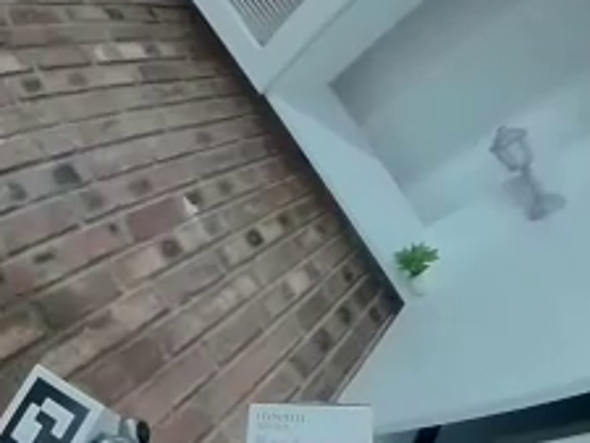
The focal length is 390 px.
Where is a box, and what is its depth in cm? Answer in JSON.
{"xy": [305, 428], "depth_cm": 25.4}
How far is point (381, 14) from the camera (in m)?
0.700
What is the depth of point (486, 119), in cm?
82.1
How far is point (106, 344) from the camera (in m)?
0.481
